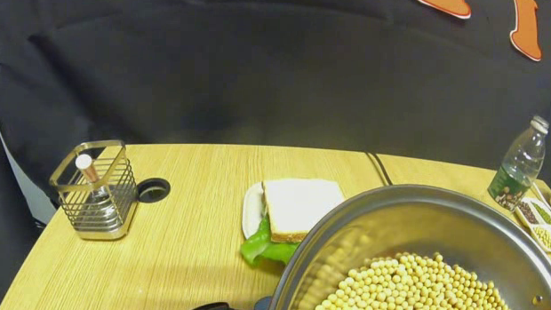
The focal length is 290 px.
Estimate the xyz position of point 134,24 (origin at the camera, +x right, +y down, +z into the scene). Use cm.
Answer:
(-23.2, -28.7, 42.4)

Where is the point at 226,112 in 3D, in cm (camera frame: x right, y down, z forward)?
(-9.5, -9.9, 55.7)

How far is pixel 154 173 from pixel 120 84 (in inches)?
8.73

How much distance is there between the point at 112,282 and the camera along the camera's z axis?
287 mm

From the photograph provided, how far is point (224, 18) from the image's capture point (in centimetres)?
43.7

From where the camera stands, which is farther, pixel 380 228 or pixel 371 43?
pixel 371 43

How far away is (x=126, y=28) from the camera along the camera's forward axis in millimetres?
427

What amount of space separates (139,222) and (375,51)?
20.84 inches

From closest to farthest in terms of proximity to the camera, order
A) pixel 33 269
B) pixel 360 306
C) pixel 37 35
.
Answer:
1. pixel 360 306
2. pixel 33 269
3. pixel 37 35

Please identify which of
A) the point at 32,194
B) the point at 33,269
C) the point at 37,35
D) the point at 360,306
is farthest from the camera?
the point at 32,194

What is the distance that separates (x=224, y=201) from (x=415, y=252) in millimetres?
323

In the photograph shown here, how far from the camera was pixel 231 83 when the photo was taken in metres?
0.52

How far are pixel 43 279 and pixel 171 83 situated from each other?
44.8 centimetres

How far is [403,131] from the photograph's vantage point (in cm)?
58.3

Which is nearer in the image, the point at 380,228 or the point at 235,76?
the point at 380,228

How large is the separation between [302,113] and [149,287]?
1.454 feet

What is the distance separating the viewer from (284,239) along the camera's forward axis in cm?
34.9

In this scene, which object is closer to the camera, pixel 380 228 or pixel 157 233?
pixel 380 228

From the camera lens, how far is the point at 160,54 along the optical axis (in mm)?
470

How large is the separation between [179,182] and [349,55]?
41.0 centimetres

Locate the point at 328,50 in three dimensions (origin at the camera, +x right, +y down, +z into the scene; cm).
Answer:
(10.0, -21.7, 47.8)

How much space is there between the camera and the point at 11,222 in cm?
44.8

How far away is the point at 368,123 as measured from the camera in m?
0.58
